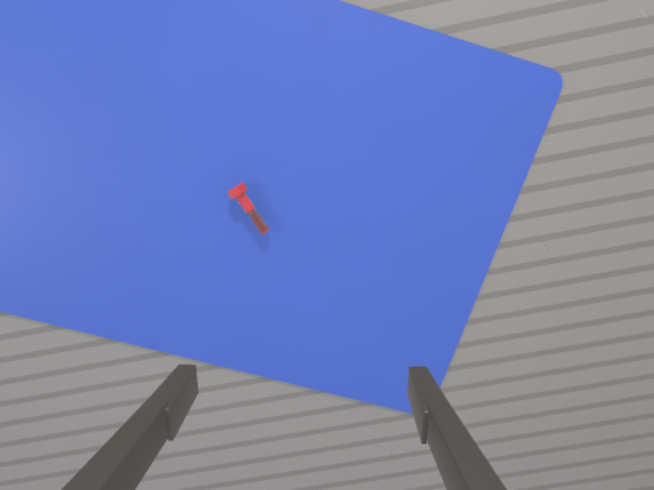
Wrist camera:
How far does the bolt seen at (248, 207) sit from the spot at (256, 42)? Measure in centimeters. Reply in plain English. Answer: Straight-line distance, the spot at (256, 42) to the bolt seen at (248, 207): 11.4 cm.
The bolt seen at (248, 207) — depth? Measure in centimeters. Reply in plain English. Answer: In camera coordinates, the bolt seen at (248, 207) has a depth of 30.1 cm.
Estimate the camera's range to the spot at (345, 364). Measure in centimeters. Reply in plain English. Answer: The depth of the spot at (345, 364) is 34.6 cm.
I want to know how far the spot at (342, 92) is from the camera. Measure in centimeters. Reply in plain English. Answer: The range from the camera to the spot at (342, 92) is 29.0 cm.
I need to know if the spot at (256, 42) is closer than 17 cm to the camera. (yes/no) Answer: no
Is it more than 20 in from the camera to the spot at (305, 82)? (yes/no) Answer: no
